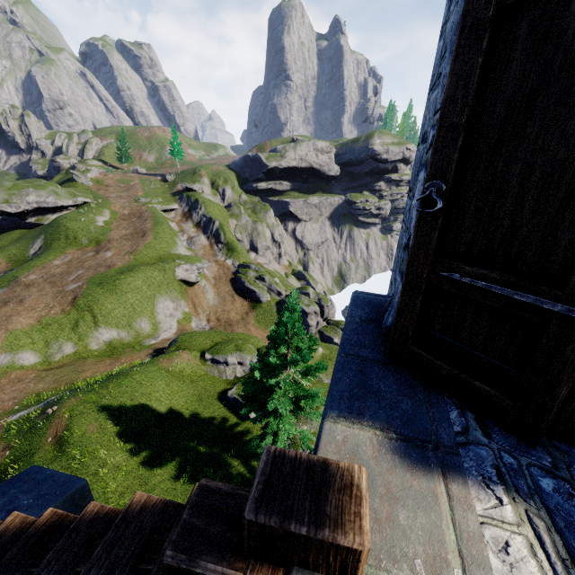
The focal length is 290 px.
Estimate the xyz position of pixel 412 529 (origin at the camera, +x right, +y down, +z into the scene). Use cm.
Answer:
(42, 82, 97)

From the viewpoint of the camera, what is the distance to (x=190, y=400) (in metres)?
23.3

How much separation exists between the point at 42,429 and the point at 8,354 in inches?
494

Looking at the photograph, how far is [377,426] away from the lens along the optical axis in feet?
4.47

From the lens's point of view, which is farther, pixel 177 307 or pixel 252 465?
pixel 177 307

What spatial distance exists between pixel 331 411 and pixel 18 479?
7683 mm

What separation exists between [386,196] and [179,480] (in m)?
77.9

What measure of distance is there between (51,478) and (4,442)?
20.3 metres

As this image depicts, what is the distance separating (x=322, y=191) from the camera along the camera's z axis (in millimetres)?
76500

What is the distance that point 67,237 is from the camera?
42188 millimetres

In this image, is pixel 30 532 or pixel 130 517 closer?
pixel 130 517

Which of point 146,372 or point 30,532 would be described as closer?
point 30,532

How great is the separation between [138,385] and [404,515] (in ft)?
81.8

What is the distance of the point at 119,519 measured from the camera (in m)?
1.33

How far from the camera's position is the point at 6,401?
22.7 m

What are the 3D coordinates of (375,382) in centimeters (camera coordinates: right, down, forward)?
(51, 54, 164)

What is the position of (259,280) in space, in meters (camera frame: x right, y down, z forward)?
(-4.38, -1.04, 44.53)

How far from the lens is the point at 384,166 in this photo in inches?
2891

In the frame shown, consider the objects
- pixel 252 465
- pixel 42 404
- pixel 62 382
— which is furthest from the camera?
pixel 62 382

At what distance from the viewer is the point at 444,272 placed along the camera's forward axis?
58.1 inches

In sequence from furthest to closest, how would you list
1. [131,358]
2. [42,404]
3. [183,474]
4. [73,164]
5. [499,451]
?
[73,164] → [131,358] → [42,404] → [183,474] → [499,451]

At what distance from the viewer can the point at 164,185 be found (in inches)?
2645

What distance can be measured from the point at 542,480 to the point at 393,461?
0.59m
